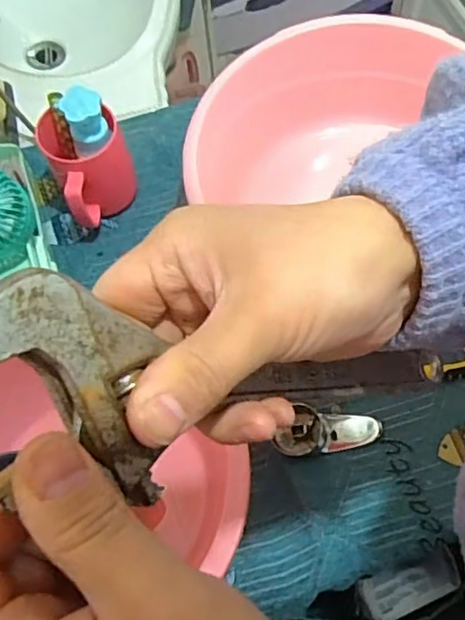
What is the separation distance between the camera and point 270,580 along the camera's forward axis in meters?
0.500

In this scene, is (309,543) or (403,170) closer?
(403,170)

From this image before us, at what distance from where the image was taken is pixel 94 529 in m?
0.142

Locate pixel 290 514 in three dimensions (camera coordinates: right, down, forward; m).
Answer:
(0.054, 0.188, 0.514)

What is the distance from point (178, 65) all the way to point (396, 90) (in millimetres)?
892

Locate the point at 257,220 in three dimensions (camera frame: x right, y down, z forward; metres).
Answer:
(0.009, -0.028, 0.191)

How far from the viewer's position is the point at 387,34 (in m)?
0.615

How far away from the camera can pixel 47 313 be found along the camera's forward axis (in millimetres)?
163

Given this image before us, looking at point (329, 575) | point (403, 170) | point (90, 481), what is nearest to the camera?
point (90, 481)

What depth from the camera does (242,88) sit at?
24.92 inches

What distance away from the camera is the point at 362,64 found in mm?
642

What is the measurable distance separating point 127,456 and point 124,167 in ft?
1.749

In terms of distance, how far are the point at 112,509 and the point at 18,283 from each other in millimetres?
64

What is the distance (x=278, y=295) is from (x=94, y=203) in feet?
1.710

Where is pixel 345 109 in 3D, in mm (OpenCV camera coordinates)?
(131, -227, 679)

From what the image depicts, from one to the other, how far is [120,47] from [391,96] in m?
0.596

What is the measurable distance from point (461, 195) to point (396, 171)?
2.3cm

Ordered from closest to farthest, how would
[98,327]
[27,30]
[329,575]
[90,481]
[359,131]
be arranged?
1. [90,481]
2. [98,327]
3. [329,575]
4. [359,131]
5. [27,30]

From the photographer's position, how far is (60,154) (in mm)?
629

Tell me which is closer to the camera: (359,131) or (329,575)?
(329,575)

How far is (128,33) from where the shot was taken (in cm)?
106.5

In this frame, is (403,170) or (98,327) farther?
(403,170)

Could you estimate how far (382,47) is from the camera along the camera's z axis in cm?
62.7
